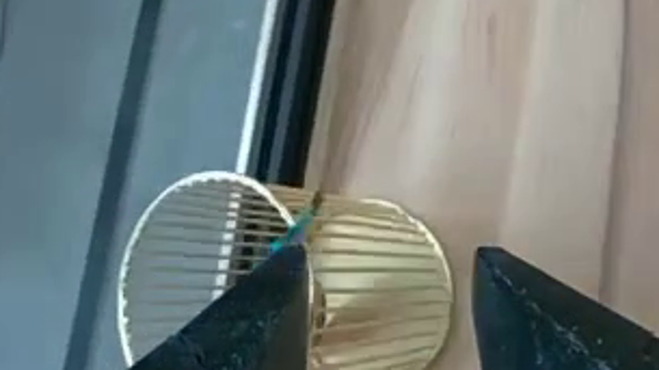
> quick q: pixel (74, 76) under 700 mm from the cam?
No.
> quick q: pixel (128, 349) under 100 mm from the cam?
No.
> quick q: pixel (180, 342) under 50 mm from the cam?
No.
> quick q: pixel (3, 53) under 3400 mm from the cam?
Yes.
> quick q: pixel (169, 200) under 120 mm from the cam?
No.
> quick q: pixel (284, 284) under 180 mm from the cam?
Yes.
